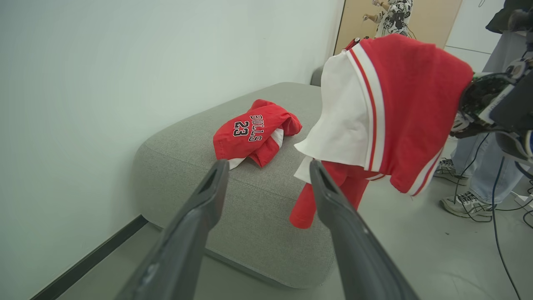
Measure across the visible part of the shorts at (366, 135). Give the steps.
True size ≈ 12.8 cm
Opposite edges: (320, 117), (437, 164)
Size in the image = sqrt((437 - 320)^2 + (164 - 117)^2) = 126 px
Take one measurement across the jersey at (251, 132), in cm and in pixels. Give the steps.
True size ≈ 10.9 cm
Opposite edges: (236, 117), (274, 156)
Size in the image = sqrt((274 - 236)^2 + (156 - 117)^2) = 54 px
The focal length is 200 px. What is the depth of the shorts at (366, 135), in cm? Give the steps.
Distance = focal length * true size / size in the image = 200 * 12.8 / 126 = 20.3 cm
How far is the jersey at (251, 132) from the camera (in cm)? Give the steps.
Distance = focal length * true size / size in the image = 200 * 10.9 / 54 = 40.4 cm
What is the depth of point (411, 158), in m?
0.196
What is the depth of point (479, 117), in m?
0.162
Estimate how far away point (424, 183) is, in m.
0.200
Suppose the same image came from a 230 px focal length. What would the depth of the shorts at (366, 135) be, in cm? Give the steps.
Distance = focal length * true size / size in the image = 230 * 12.8 / 126 = 23.4 cm
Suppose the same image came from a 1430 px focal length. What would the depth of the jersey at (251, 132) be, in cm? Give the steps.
Distance = focal length * true size / size in the image = 1430 * 10.9 / 54 = 288.6 cm
